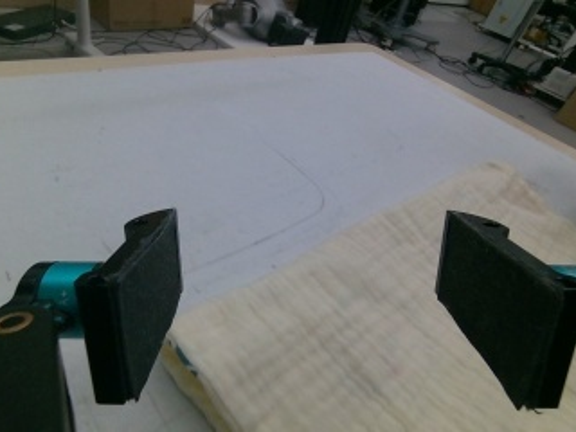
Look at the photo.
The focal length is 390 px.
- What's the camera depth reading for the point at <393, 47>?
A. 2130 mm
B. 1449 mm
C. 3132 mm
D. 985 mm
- C
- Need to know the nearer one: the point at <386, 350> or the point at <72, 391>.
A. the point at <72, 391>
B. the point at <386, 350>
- A
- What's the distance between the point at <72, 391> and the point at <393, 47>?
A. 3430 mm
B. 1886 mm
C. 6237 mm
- A
